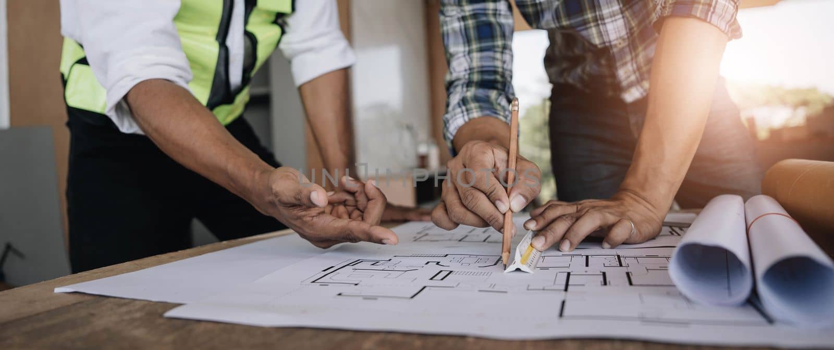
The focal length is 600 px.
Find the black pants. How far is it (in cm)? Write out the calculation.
Location: (145, 197)
Endpoints: (66, 190), (283, 227)
Apparent span = √((283 - 66)² + (227 - 190)²) = 220 px
Actual span ≈ 32.7 cm
Depth = focal length · actual span / apparent span = 600 · 32.7 / 220 = 89.2 cm
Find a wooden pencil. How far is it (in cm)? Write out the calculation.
Location: (511, 177)
Endpoints: (504, 266), (516, 98)
Apparent span = √((516 - 504)² + (266 - 98)²) = 168 px
Actual span ≈ 17.0 cm
Depth = focal length · actual span / apparent span = 600 · 17.0 / 168 = 60.7 cm
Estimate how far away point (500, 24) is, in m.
0.956
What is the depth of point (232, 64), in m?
0.914
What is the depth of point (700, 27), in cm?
67.6
